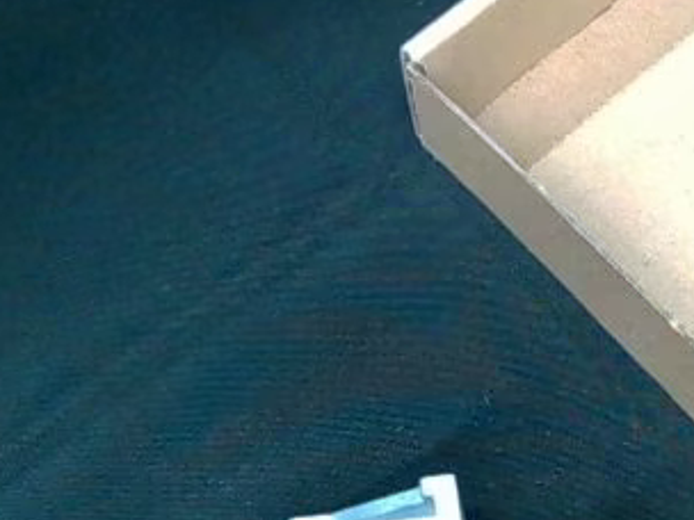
The z-distance from the camera to pixel (220, 144) is 251 millimetres.
The estimated depth of pixel (480, 409) from the camera is 214 millimetres.
The depth of pixel (1, 128) is 263 millimetres.
The distance from pixel (179, 192) to pixel (220, 144) is 18 millimetres.
Pixel (131, 167) sits 252 millimetres from the camera.
